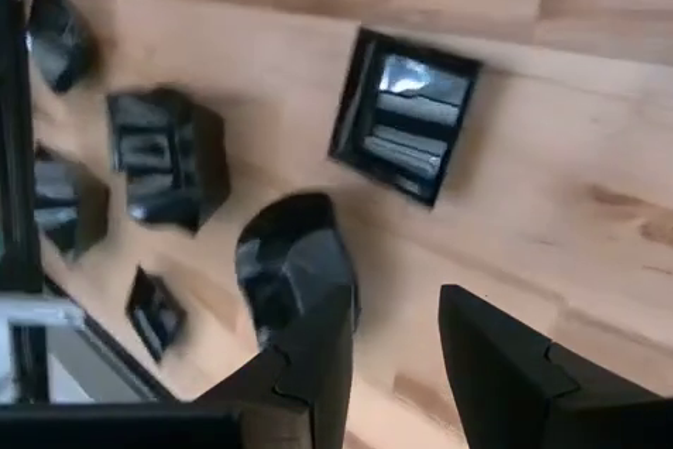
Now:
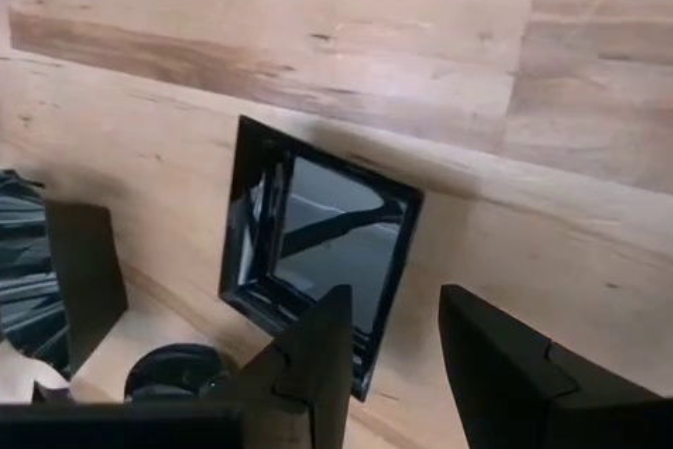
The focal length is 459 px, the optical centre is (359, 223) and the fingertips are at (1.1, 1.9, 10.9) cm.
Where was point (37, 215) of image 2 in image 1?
[164, 124]
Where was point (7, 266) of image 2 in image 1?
[136, 161]
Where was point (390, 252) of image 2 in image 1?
[454, 113]
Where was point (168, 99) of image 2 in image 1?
[286, 26]
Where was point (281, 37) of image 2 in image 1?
out of view
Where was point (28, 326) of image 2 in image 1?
[152, 206]
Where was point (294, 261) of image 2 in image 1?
[381, 131]
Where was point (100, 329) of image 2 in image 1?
[211, 207]
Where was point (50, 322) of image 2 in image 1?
[170, 203]
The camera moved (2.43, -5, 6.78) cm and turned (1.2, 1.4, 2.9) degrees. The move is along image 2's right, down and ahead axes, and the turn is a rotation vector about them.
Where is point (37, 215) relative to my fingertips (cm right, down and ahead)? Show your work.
Match in image 1: (164, 124)
Lens distortion: small
Corrected for the turn = (164, 124) rotated by (-1.2, -1.4, -2.9) degrees = (147, 143)
Disparity in x = 147 − 37 = 110 px
Pixels from centre = 147 − 359 = -212 px
Depth = (focal length × move right − pixels from centre × move ahead) / disparity = (459 × 2.43 − (-212) × 6.78) / 110 = (1115.37 − (-1437.36)) / 110 = 2552.73 / 110 = 23.2 cm
Right of the camera ≈ -16.5 cm
Down from the camera ≈ -0.4 cm
From the fingertips = (right, down, depth) − fingertips = (-16.5, -0.4, 23.2) − (1.1, 1.9, 10.9) = (-17.6, -2.3, 12.3) cm
Between the fingers? no
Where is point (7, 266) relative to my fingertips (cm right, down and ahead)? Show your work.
Match in image 1: (136, 161)
Lens distortion: small
Corrected for the turn = (136, 161) rotated by (-1.2, -1.4, -2.9) degrees = (120, 182)
Disparity in x = 120 − 7 = 113 px
Pixels from centre = 120 − 359 = -239 px
Depth = (focal length × move right − pixels from centre × move ahead) / disparity = (459 × 2.43 − (-239) × 6.78) / 113 = (1115.37 − (-1620.42)) / 113 = 2735.79 / 113 = 24.2 cm
Right of the camera ≈ -18.8 cm
Down from the camera ≈ 2.3 cm
From the fingertips = (right, down, depth) − fingertips = (-18.8, 2.3, 24.2) − (1.1, 1.9, 10.9) = (-19.9, 0.4, 13.3) cm
Between the fingers? no
